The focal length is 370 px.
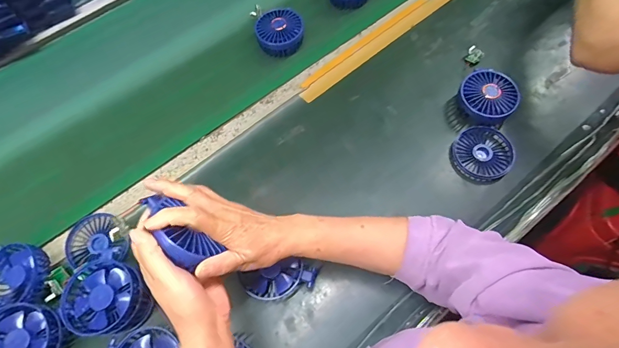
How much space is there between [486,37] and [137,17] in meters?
0.73

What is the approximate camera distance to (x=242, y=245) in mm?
391

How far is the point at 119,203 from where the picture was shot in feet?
1.86

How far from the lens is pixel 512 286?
319mm

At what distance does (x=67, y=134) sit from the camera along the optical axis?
647mm

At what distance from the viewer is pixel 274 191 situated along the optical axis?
1.933 feet

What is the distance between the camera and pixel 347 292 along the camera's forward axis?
1.654 ft

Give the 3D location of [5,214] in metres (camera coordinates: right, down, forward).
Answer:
(-0.493, 0.066, 0.592)

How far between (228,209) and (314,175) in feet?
0.69

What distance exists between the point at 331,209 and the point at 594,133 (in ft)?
1.39

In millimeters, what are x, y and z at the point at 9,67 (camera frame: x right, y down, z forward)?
(-594, -211, 722)

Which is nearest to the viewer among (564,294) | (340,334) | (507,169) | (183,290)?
(564,294)

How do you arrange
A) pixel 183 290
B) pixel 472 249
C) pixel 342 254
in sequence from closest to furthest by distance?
1. pixel 183 290
2. pixel 472 249
3. pixel 342 254

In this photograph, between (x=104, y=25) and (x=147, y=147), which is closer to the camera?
(x=147, y=147)

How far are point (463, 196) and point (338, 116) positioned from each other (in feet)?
0.78

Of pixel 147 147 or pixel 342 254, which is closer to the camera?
pixel 342 254

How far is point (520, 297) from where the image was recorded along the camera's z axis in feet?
0.93

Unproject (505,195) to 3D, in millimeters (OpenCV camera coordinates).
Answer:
(299, 32, 559)

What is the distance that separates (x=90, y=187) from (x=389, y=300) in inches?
21.79

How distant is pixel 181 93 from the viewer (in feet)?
2.21

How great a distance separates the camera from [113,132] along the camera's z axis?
26.39 inches

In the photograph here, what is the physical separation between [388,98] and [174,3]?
0.55 metres

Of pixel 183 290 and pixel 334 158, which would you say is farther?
pixel 334 158
